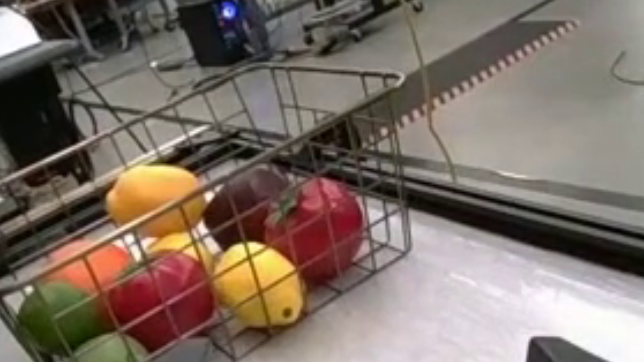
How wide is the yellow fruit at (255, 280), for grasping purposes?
5.7 cm
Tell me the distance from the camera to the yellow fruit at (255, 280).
48.0 cm
